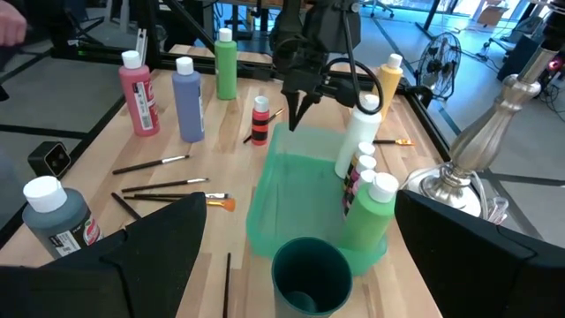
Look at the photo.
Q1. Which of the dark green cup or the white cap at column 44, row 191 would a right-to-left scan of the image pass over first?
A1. The dark green cup

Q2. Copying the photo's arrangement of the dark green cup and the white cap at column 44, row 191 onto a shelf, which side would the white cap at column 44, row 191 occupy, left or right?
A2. Left

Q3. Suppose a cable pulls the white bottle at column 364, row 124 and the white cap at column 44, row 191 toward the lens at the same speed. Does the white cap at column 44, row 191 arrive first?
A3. Yes

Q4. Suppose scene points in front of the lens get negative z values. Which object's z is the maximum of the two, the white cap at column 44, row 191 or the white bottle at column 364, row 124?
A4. The white cap

